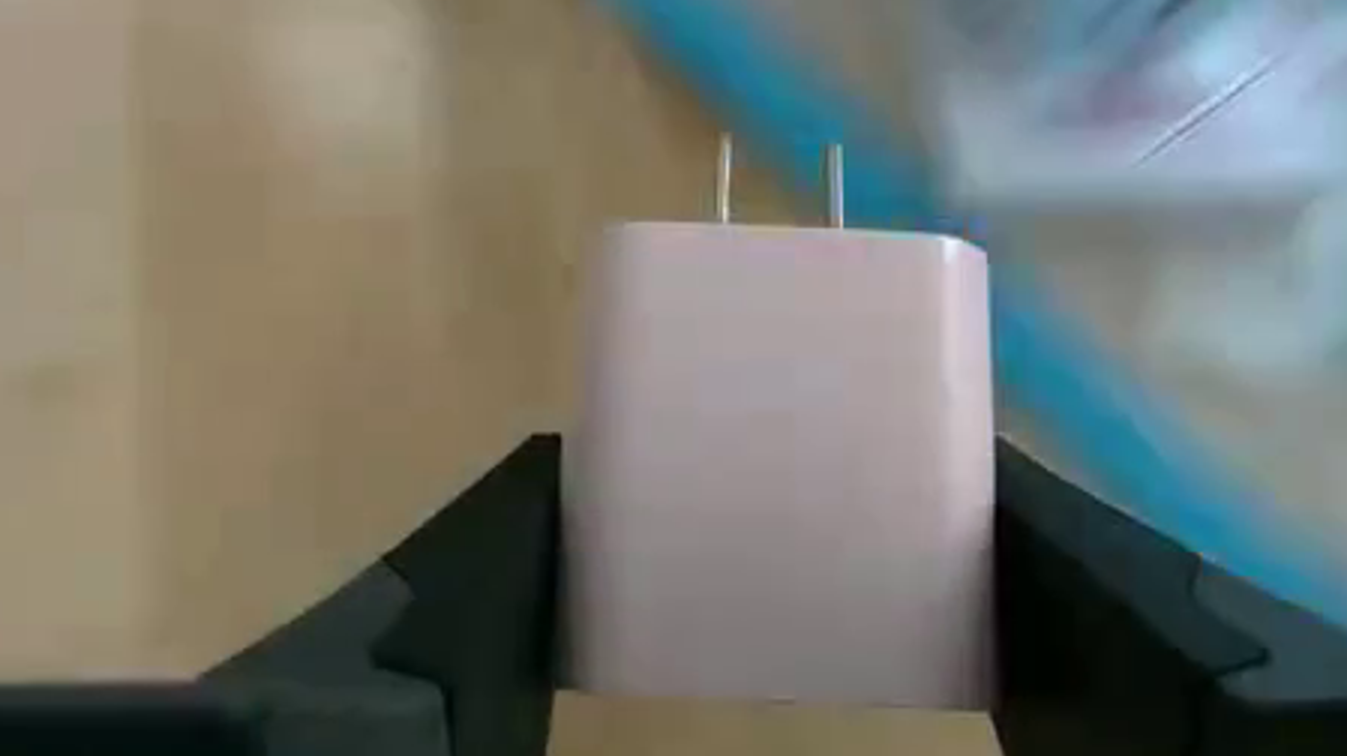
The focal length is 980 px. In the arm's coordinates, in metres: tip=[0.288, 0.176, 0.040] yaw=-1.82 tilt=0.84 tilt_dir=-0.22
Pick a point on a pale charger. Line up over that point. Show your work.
Pale charger: pixel (781, 460)
Going straight down, the gripper lands at: (789, 492)
Error right in the picture ≈ -0.002 m
Error up in the picture ≈ -0.005 m (measured parallel to the ground, though from here the point appears above the landing spot)
Picture right, in the arm's axes = (cos(yaw), sin(yaw)) = (cos(-1.82), sin(-1.82)) = (-0.247, -0.969)
Picture up, in the arm's axes = (-sin(yaw), cos(yaw)) = (0.969, -0.247)
Move = error right × picture right + error up × picture up = -0.002 × (-0.247, -0.969) + (-0.005) × (0.969, -0.247) = (-0.004, 0.003) m
Target = tip + move = (0.288, 0.176) + (-0.004, 0.003) = (0.284, 0.179) m
Length of the move = √((-0.004)² + 0.003²) = 0.005 m
Lined up to begin with (within 0.02 m)? 0.005 < 0.02, so yes
